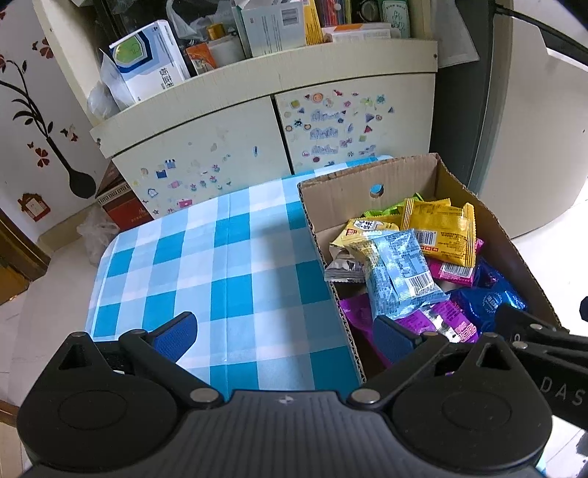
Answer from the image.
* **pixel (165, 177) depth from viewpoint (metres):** 0.405
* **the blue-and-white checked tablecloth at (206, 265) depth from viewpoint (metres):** 0.367
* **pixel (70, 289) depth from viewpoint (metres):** 0.843
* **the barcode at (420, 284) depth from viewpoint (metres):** 0.193
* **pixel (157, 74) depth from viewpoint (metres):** 0.294
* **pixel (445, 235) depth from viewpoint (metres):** 0.238
